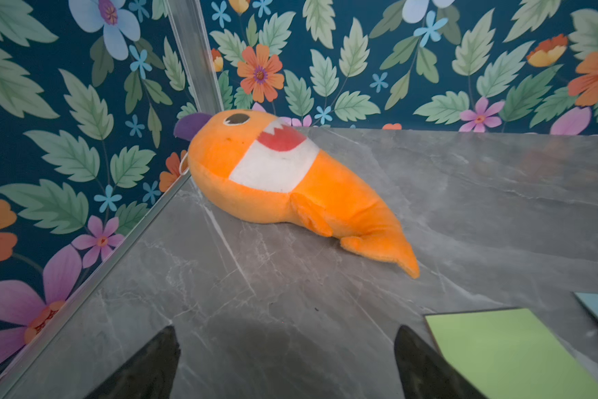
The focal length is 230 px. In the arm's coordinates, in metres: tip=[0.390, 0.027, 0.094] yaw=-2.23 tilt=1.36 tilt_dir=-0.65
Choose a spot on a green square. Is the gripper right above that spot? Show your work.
Green square: pixel (506, 356)
Going straight down, the gripper lands at: (298, 396)
Gap right in the picture ≈ 0.137 m
Gap up in the picture ≈ 0.015 m
Picture right, in the arm's axes = (cos(yaw), sin(yaw)) = (cos(-2.23), sin(-2.23)) = (-0.612, -0.790)
Picture up, in the arm's axes = (-sin(yaw), cos(yaw)) = (0.790, -0.612)
Move = gap right × picture right + gap up × picture up = 0.137 × (-0.612, -0.790) + 0.015 × (0.790, -0.612) = (-0.072, -0.117) m
New position = tip + move = (0.390, 0.027) + (-0.072, -0.117) = (0.318, -0.090) m
Distance to move = √((-0.072)² + (-0.117)²) = 0.137 m
Lined up (within 0.02 m)? 0.137 ≥ 0.02, so no
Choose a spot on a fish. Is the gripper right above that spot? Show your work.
Fish: pixel (292, 185)
Going straight down, the gripper lands at: (298, 396)
Gap right in the picture ≈ 0.001 m
Gap up in the picture ≈ 0.121 m
Picture right, in the arm's axes = (cos(yaw), sin(yaw)) = (cos(-2.23), sin(-2.23)) = (-0.612, -0.790)
Picture up, in the arm's axes = (-sin(yaw), cos(yaw)) = (0.790, -0.612)
Move = gap right × picture right + gap up × picture up = 0.001 × (-0.612, -0.790) + 0.121 × (0.790, -0.612) = (0.095, -0.075) m
New position = tip + move = (0.390, 0.027) + (0.095, -0.075) = (0.485, -0.048) m
Distance to move = √(0.095² + (-0.075)²) = 0.121 m
Lined up (within 0.02 m)? 0.121 ≥ 0.02, so no
